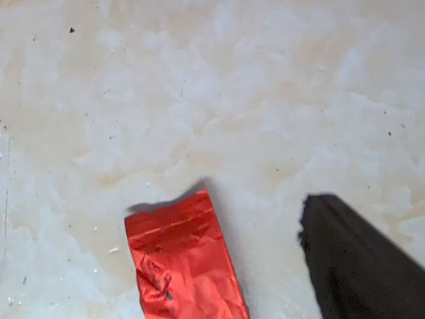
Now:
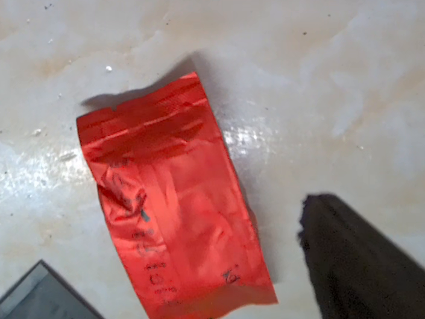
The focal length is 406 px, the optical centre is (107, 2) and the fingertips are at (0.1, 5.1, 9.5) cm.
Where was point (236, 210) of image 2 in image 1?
[233, 297]
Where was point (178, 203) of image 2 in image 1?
[193, 286]
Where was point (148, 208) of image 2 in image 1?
[172, 289]
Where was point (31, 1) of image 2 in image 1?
[101, 132]
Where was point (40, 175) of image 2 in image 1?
[93, 265]
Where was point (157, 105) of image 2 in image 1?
[180, 212]
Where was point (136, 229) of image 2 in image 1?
[163, 306]
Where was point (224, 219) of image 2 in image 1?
[225, 304]
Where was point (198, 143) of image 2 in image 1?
[207, 239]
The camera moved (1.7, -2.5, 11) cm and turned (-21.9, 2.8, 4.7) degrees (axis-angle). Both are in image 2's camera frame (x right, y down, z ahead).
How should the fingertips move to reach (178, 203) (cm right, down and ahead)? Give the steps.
Match in image 1: (193, 286)
Lens distortion: small, but non-square pixels can throw off triangulation
Depth by eye ≈ 15.8 cm
Right of the camera ≈ 2.8 cm
Down from the camera ≈ 7.3 cm
From the fingertips = (right, down, depth) - fingertips = (2.8, 7.3, 15.8) - (0.1, 5.1, 9.5) = (2.7, 2.2, 6.3) cm
Between the fingers? no
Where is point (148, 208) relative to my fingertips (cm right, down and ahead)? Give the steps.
Match in image 1: (172, 289)
Lens distortion: small, but non-square pixels can throw off triangulation
Depth by eye ≈ 16.0 cm
Right of the camera ≈ 1.6 cm
Down from the camera ≈ 7.6 cm
From the fingertips = (right, down, depth) - fingertips = (1.6, 7.6, 16.0) - (0.1, 5.1, 9.5) = (1.5, 2.5, 6.5) cm
Between the fingers? no
